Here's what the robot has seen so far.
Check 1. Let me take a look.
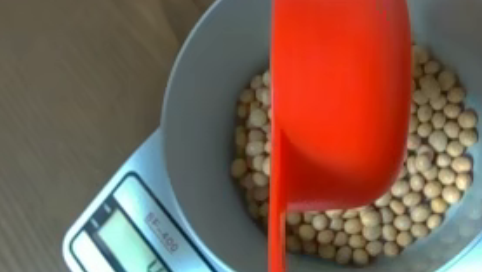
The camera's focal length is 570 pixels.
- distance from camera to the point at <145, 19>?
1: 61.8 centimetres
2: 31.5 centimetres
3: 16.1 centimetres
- 2
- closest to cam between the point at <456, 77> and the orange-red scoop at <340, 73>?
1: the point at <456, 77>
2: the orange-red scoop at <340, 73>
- 2
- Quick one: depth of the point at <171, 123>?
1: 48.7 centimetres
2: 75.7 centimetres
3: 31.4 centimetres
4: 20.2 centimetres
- 4
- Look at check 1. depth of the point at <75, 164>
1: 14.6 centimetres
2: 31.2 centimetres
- 2
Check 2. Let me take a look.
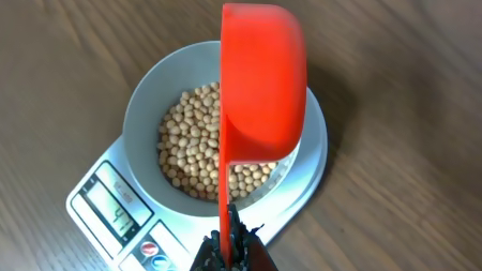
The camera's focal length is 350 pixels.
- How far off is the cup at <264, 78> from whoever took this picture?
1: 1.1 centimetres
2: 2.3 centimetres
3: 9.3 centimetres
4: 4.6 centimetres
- 3
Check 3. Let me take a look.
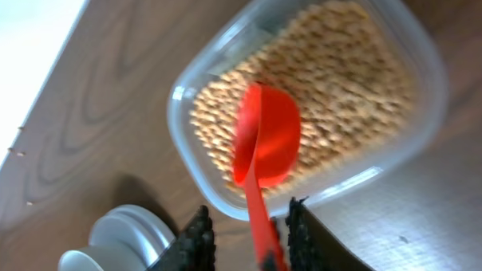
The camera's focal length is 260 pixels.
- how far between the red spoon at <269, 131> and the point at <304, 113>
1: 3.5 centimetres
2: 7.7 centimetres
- 1
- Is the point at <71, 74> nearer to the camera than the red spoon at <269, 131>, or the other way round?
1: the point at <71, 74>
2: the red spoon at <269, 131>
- 2
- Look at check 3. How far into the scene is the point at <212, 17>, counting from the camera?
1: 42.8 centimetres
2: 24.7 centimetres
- 2
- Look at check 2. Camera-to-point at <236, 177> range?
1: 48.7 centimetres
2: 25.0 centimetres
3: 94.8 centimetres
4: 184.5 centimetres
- 2
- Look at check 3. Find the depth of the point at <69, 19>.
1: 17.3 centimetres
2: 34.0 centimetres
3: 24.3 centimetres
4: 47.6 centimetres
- 2
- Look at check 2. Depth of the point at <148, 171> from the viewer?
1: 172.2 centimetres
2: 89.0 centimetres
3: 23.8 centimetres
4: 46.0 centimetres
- 3
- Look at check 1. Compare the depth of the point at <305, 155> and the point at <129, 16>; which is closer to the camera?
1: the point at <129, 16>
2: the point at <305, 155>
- 2
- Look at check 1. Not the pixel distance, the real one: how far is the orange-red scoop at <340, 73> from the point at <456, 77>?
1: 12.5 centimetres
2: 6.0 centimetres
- 1
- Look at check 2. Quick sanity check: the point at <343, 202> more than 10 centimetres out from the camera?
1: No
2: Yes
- 2
